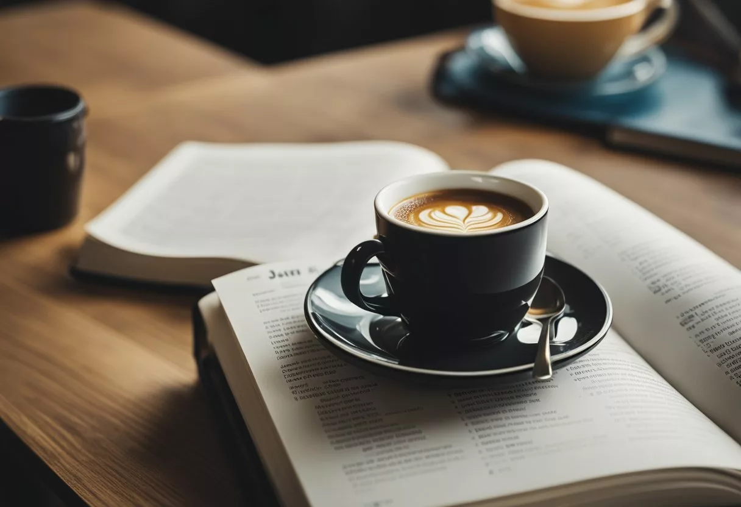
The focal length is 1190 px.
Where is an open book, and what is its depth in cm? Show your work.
Location: (244, 209)
Endpoints: (81, 250), (442, 161)
Size in the image = √((442 - 81)² + (250 - 161)²) = 372 px
Real size ≈ 23.5 cm
Depth = focal length · real size / size in the image = 1190 · 23.5 / 372 = 75.2 cm
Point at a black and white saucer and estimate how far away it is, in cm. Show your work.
Location: (453, 365)
Endpoints: (315, 333), (606, 333)
Size in the image = 606 - 315 = 291 px
Real size ≈ 13.6 cm
Depth = focal length · real size / size in the image = 1190 · 13.6 / 291 = 55.6 cm
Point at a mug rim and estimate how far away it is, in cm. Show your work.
Location: (460, 235)
Endpoints: (373, 202), (548, 205)
Size in the image = √((548 - 373)² + (205 - 202)²) = 175 px
Real size ≈ 8.0 cm
Depth = focal length · real size / size in the image = 1190 · 8.0 / 175 = 54.4 cm
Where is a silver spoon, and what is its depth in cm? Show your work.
Location: (547, 318)
Endpoints: (541, 379), (549, 278)
Size in the image = √((549 - 541)² + (379 - 278)²) = 101 px
Real size ≈ 5.0 cm
Depth = focal length · real size / size in the image = 1190 · 5.0 / 101 = 58.9 cm
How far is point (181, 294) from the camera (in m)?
0.694
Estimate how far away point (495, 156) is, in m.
0.882
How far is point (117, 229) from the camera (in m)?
0.720
